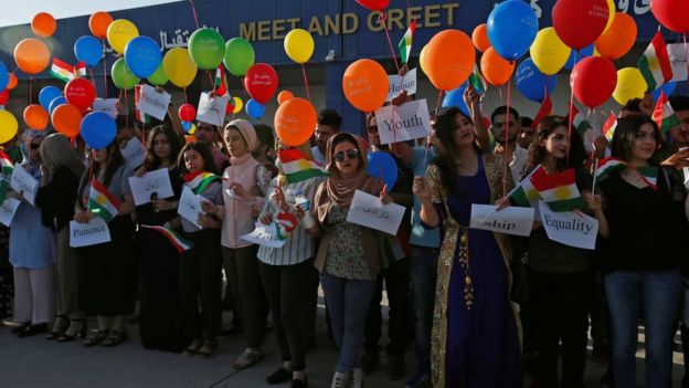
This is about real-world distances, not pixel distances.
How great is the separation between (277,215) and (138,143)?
1799 millimetres

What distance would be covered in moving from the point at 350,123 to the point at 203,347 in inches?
333

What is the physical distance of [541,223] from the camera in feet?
9.86

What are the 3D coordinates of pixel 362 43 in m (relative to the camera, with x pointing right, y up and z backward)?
(0.40, 3.33, -12.03)

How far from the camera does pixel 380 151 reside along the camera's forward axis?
3.52 metres

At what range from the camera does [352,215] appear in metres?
3.12

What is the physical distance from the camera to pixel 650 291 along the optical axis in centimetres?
284

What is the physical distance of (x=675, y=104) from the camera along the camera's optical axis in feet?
12.7

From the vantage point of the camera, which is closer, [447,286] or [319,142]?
[447,286]

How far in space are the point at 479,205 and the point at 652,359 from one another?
1.25 m

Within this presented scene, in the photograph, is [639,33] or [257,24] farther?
[257,24]

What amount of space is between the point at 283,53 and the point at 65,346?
954 cm

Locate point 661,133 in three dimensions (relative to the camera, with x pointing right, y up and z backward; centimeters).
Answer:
(191, 37, -327)

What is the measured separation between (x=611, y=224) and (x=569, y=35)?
106 centimetres

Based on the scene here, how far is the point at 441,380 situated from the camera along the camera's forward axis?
297 centimetres

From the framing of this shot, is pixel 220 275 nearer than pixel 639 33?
Yes

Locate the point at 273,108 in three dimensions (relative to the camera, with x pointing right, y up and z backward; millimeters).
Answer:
(-1934, 2309, -14727)

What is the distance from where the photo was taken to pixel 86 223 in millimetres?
4242

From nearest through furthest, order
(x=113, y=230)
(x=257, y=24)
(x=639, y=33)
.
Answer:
(x=113, y=230), (x=639, y=33), (x=257, y=24)

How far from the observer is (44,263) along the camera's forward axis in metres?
4.75

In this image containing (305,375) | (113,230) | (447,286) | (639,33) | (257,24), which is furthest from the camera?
(257,24)

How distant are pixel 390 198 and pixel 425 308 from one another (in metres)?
0.77

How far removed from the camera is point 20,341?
4598mm
